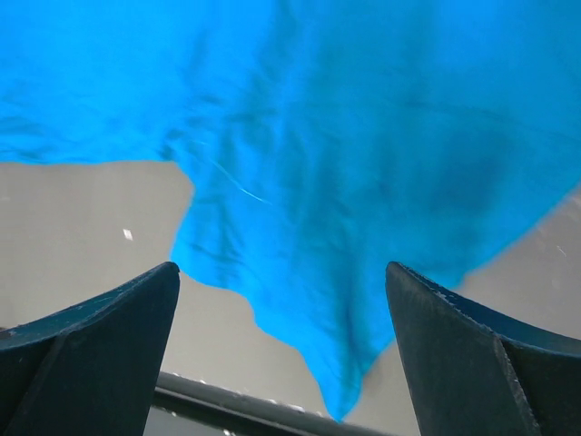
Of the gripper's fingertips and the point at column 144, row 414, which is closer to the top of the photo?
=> The gripper's fingertips are nearer the top of the photo than the point at column 144, row 414.
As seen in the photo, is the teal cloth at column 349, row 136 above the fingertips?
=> Yes.
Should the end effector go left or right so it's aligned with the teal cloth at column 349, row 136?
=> Relative to my fingers, the teal cloth at column 349, row 136 is on my right.
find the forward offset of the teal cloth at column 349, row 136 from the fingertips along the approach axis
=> The fingertips would come level with the teal cloth at column 349, row 136 after a forward move of 6.1 cm.
